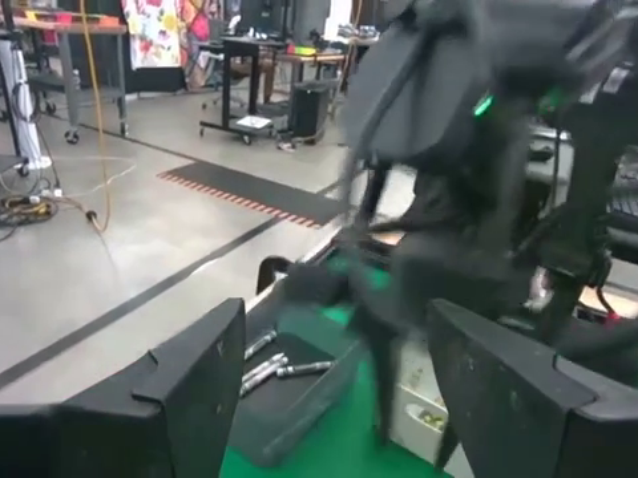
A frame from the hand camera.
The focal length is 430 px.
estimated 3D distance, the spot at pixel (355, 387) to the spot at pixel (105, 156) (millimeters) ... 3669
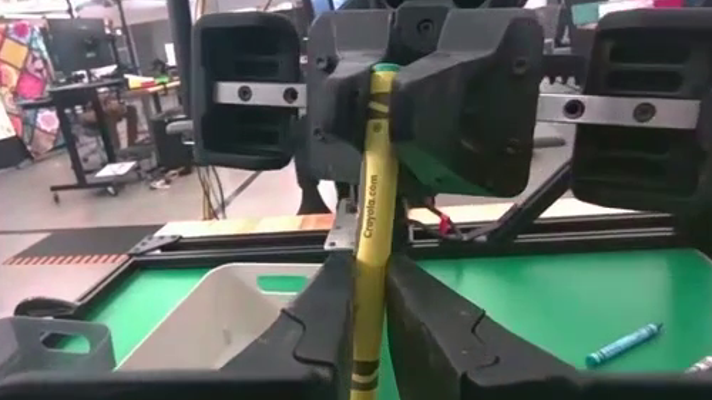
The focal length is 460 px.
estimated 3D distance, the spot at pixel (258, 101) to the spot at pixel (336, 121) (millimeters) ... 98
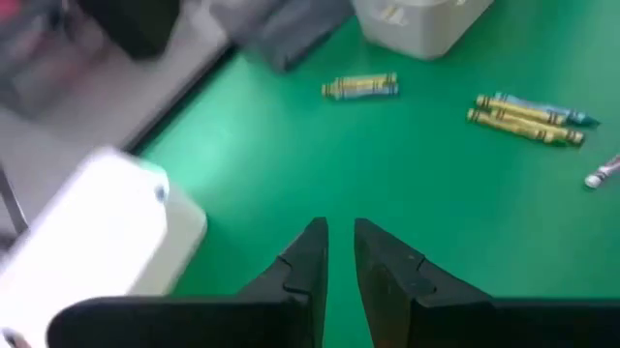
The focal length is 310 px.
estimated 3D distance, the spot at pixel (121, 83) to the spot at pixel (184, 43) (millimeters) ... 525
